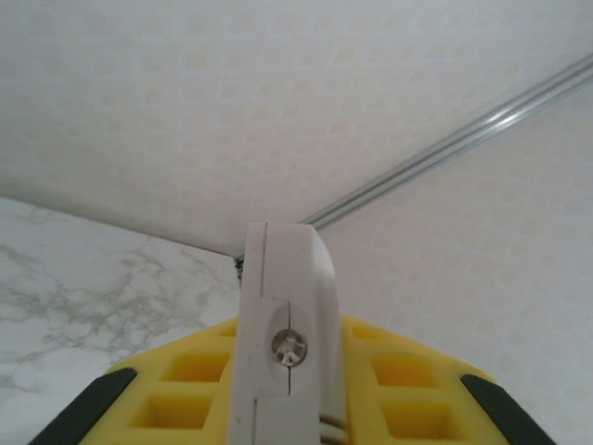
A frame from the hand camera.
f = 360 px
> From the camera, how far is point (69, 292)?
Roughly 0.514 meters from the viewpoint.
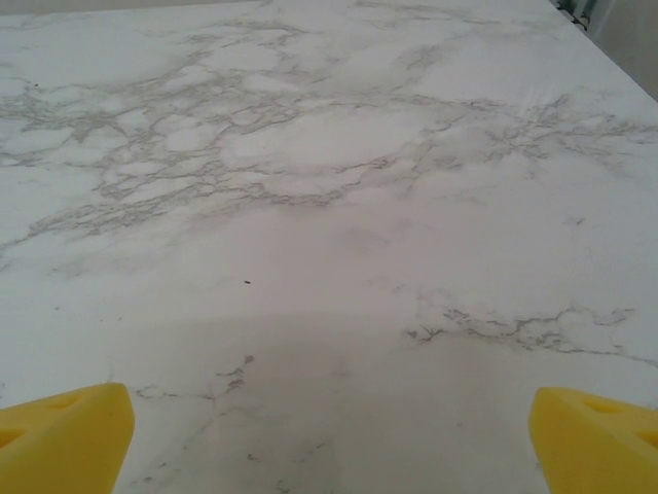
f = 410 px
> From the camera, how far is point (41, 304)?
Roughly 0.176 meters from the viewpoint.
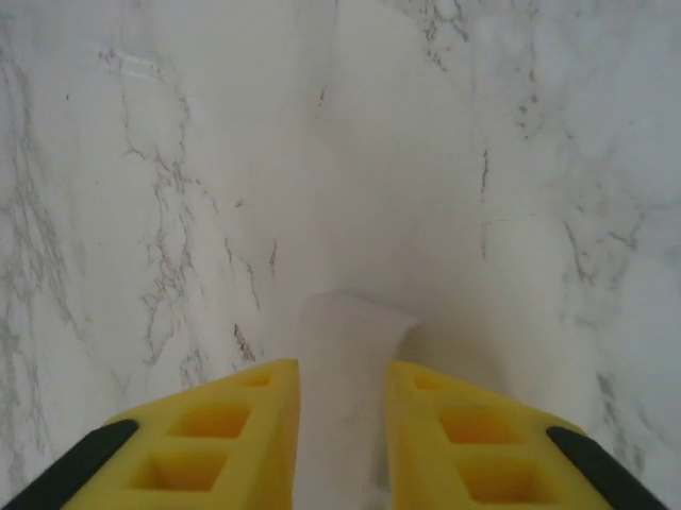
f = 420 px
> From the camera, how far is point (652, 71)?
Roughly 0.079 meters from the viewpoint.
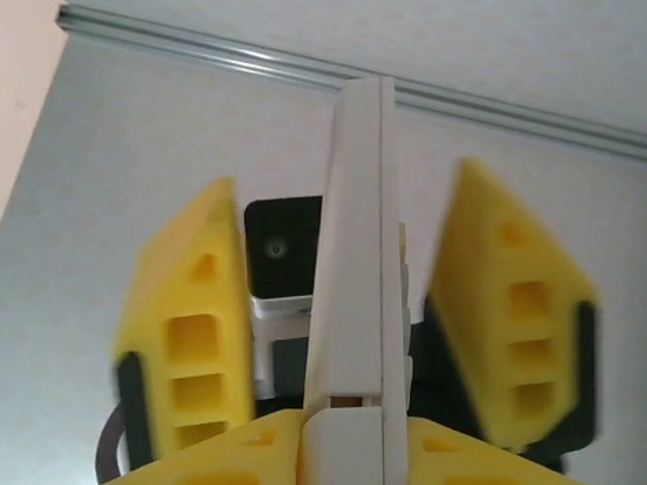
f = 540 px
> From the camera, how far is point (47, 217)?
Roughly 0.751 meters from the viewpoint.
